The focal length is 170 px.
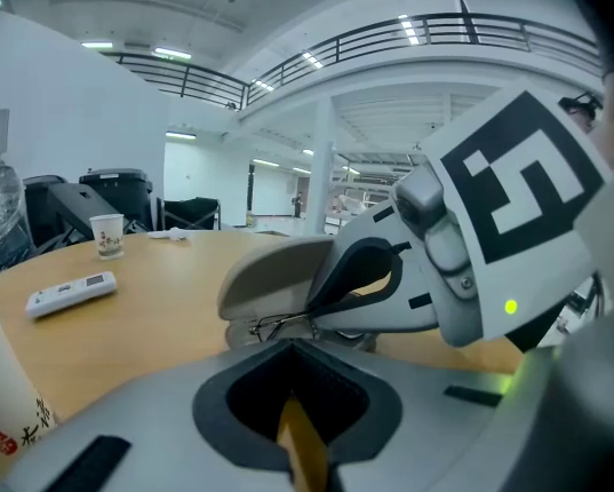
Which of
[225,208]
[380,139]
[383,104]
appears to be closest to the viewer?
[383,104]

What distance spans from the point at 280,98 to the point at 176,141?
283.9cm

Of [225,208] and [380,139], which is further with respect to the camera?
[225,208]

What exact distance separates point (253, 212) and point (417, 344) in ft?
17.494

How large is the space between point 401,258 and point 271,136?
477.8cm

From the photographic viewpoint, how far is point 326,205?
238.3 centimetres

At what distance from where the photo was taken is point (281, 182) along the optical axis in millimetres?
5146

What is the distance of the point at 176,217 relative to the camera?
1.137m

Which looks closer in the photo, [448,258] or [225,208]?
[448,258]

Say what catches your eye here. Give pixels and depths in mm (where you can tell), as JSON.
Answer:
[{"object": "glasses", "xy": [282, 327]}, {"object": "lid", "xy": [269, 274], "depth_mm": 132}]

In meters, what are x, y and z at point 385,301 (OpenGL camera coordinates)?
(0.051, -0.035, -0.105)

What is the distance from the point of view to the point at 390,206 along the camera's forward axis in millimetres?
119

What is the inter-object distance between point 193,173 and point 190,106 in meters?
1.716

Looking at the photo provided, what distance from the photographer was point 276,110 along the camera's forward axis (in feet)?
8.317

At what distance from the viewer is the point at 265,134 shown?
3754mm

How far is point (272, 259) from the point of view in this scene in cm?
12.5

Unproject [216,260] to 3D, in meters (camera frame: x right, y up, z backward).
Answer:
(-0.186, -0.029, -0.326)

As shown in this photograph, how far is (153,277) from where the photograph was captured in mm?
212
